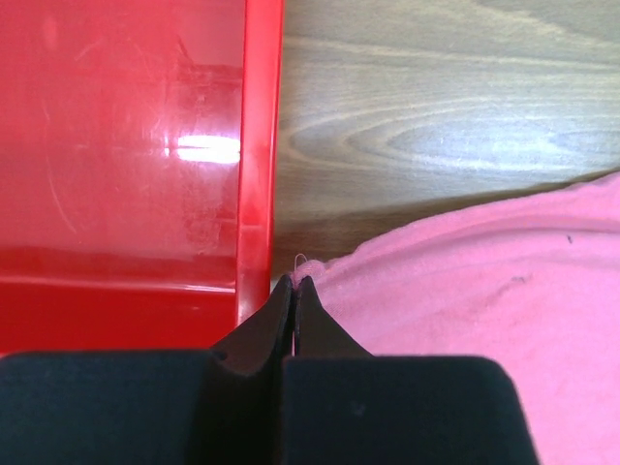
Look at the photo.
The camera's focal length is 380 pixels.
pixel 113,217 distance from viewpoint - 223mm
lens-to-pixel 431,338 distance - 241mm
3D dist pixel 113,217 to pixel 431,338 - 209mm
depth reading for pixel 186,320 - 210mm
